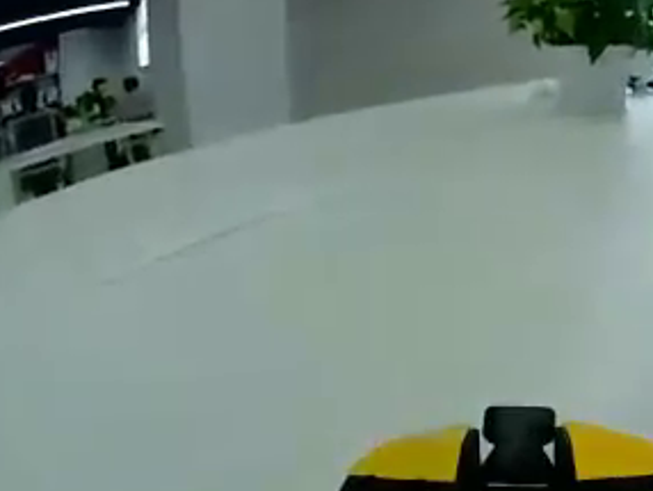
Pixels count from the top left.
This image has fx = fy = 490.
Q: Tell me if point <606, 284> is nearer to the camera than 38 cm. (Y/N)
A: Y
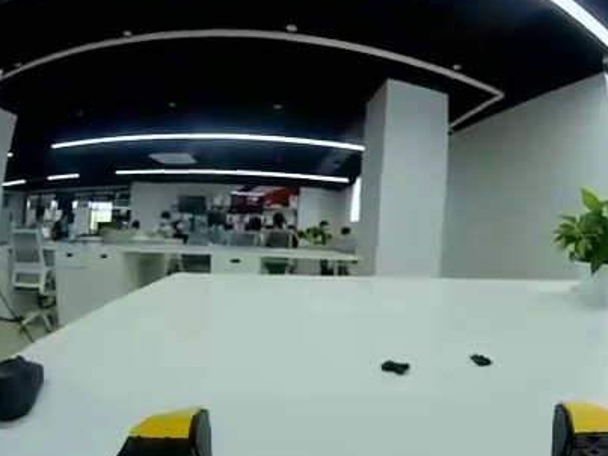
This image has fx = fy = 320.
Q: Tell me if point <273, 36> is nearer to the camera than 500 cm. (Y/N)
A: Y
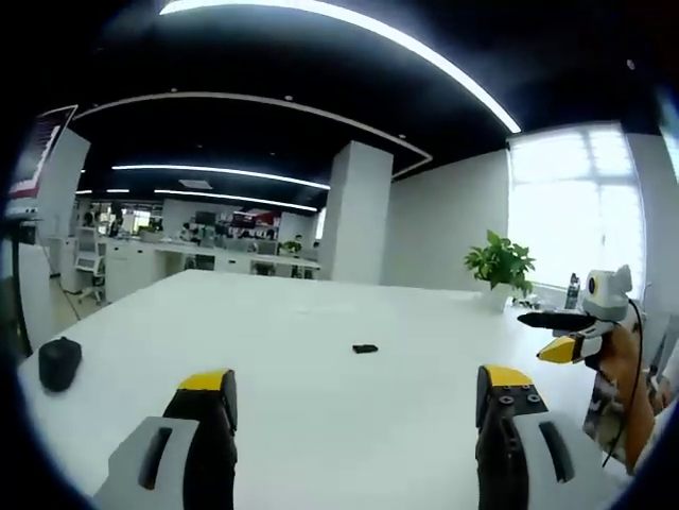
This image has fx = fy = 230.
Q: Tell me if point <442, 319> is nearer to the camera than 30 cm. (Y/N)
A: N
